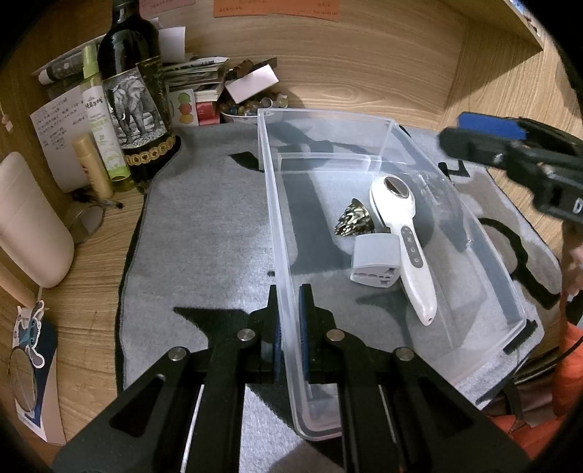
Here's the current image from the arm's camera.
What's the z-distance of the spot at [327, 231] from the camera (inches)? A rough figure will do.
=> That's 8 in.
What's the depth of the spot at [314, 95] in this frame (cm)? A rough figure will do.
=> About 37 cm.
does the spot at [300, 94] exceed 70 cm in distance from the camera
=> No.
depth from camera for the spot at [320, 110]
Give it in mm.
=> The spot at [320, 110] sits about 211 mm away.
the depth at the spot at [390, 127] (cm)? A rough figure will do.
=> Maybe 23 cm.
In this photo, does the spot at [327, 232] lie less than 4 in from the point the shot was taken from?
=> No.
